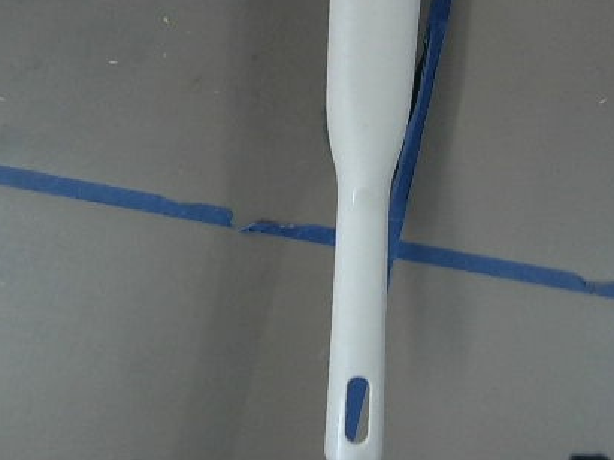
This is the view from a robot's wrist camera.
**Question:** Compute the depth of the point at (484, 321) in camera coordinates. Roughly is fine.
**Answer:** 15 inches.

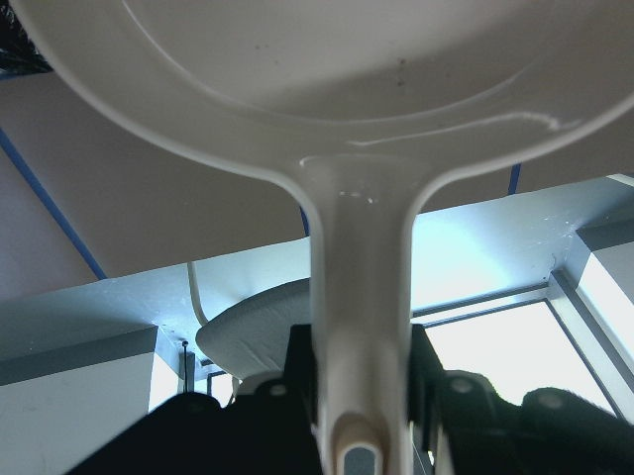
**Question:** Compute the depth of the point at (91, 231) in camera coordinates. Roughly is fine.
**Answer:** 19 inches.

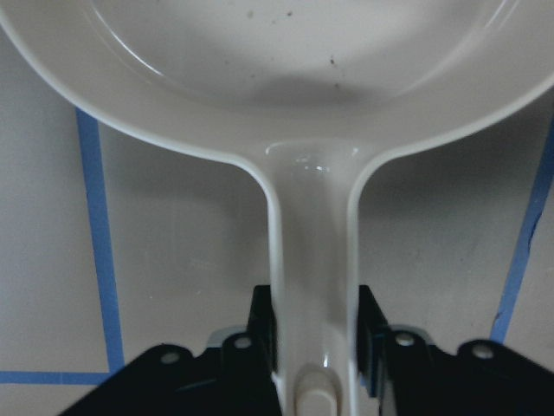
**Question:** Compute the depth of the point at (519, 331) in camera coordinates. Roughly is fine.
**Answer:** 10 inches.

